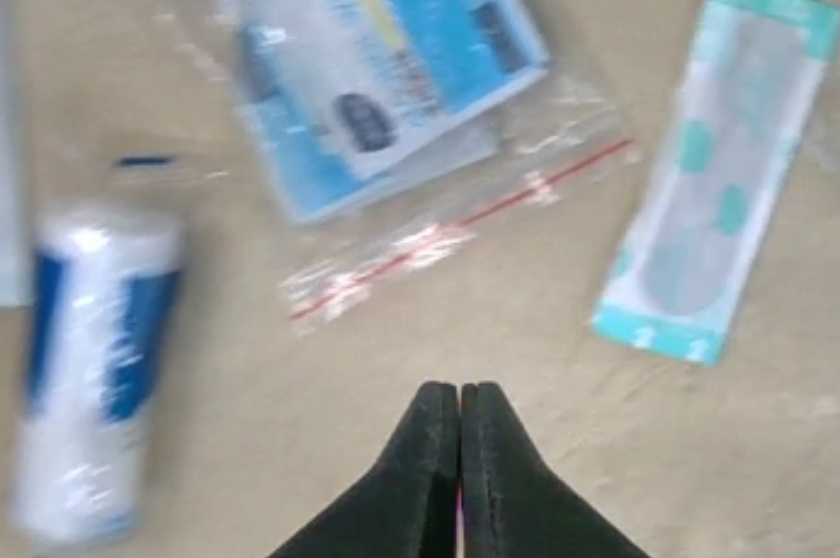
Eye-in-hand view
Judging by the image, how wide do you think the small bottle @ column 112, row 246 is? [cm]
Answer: 2.8 cm
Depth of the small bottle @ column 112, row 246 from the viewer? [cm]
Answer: 23.1 cm
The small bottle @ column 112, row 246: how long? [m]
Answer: 0.083 m
